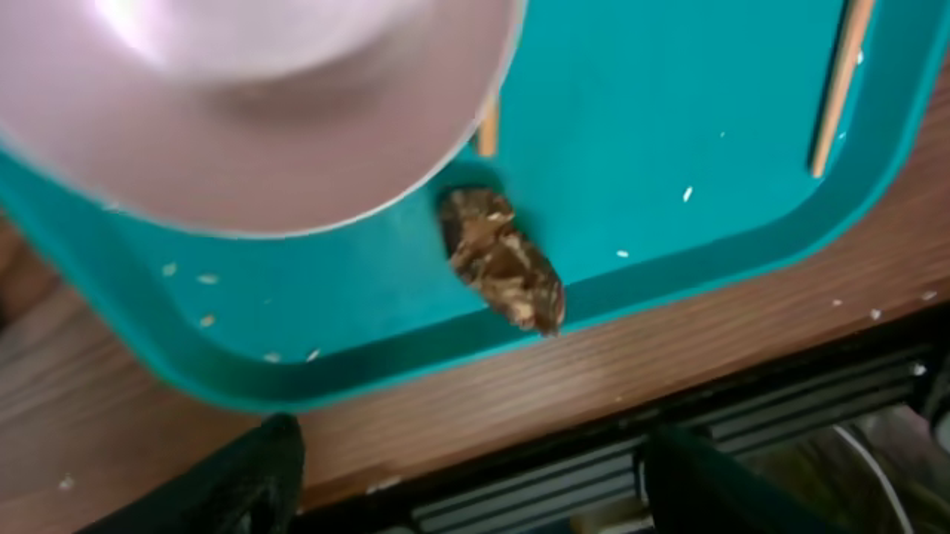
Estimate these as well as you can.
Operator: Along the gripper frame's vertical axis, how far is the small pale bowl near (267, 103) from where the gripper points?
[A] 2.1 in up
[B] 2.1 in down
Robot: A
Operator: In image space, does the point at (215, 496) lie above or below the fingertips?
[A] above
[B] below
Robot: B
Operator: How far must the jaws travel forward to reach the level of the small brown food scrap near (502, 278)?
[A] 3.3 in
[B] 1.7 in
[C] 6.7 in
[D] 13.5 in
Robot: A
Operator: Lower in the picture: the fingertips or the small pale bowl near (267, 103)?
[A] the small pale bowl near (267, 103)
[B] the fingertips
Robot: B
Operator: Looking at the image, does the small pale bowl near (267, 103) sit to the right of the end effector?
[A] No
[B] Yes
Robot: A
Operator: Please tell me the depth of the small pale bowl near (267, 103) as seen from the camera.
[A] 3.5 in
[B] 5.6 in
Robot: B
